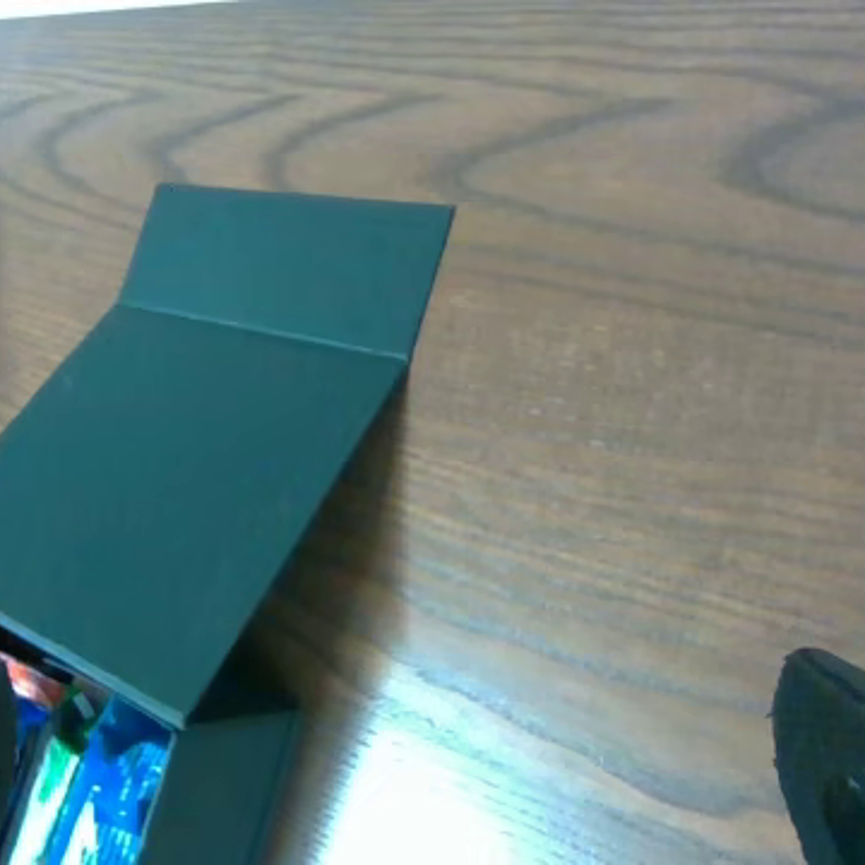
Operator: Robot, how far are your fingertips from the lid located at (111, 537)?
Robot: 0.280 meters
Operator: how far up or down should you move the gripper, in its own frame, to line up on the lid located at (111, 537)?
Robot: 0.117 meters down
